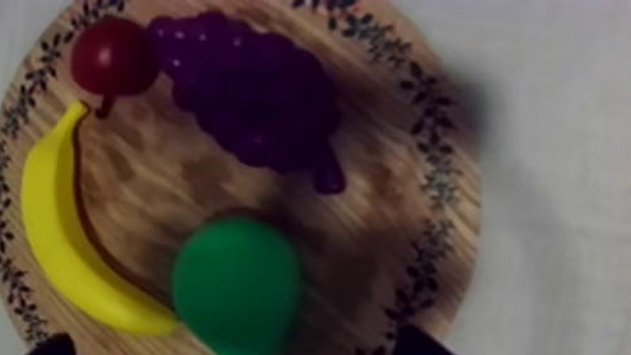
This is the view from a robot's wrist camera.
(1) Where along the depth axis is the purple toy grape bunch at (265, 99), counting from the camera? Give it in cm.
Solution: 21.2 cm or so.
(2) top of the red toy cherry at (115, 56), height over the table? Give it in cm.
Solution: It reaches 4.3 cm.
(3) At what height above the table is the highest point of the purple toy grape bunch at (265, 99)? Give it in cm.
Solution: It reaches 5.0 cm.
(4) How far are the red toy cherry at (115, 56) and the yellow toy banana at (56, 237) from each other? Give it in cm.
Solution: roughly 10.5 cm
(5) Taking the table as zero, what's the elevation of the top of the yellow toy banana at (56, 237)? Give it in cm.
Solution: Its top is 3.7 cm up.
